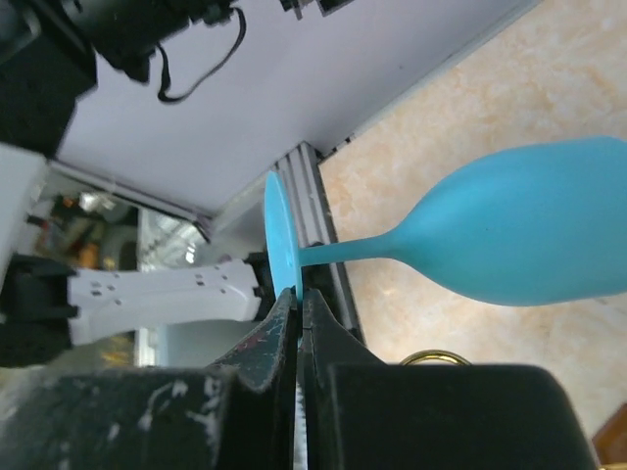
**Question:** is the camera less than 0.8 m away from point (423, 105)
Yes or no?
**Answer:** yes

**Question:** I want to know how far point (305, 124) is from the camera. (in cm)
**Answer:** Looks like 68.3 cm.

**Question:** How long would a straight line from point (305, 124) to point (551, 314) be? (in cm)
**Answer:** approx 48.1 cm

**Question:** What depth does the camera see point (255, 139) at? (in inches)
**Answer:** The depth is 27.2 in.

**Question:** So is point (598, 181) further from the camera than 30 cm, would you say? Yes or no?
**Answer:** no

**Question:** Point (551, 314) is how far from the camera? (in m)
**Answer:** It's roughly 0.387 m from the lens.

